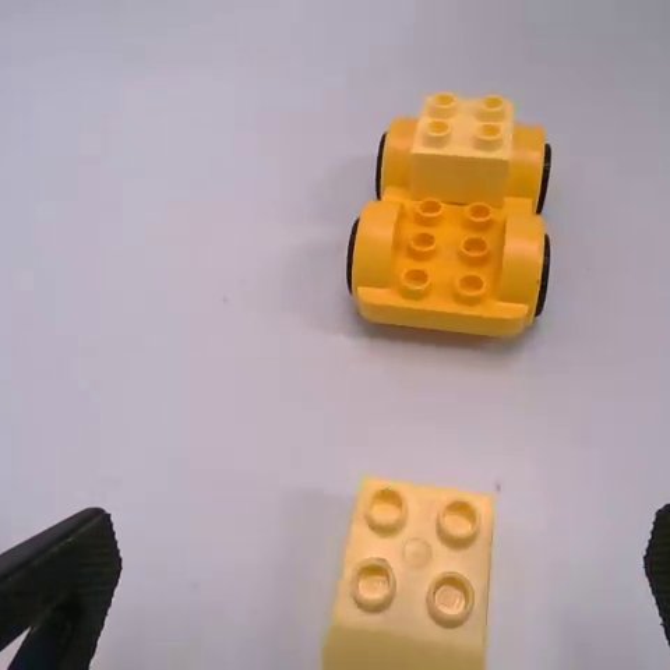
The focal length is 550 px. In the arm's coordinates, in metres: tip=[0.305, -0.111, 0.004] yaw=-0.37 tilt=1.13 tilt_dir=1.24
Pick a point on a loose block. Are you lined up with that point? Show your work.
Loose block: pixel (411, 646)
Where the gripper would land, going straight down: (395, 578)
Error right in the picture ~ 0.003 m
Error up in the picture ~ -0.013 m
Picture right, in the arm's axes = (cos(yaw), sin(yaw)) = (cos(-0.37), sin(-0.37)) = (0.932, -0.362)
Picture up, in the arm's axes = (-sin(yaw), cos(yaw)) = (0.362, 0.932)
Move = error right * picture right + error up * picture up = 0.003 * (0.932, -0.362) + (-0.013) * (0.362, 0.932) = (-0.002, -0.013) m
Target = tip + move = (0.305, -0.111) + (-0.002, -0.013) = (0.303, -0.124) m
Distance to move = sqrt((-0.002)**2 + (-0.013)**2) = 0.013 m
Lined up (within 0.02 m)? 0.013 < 0.02, so yes
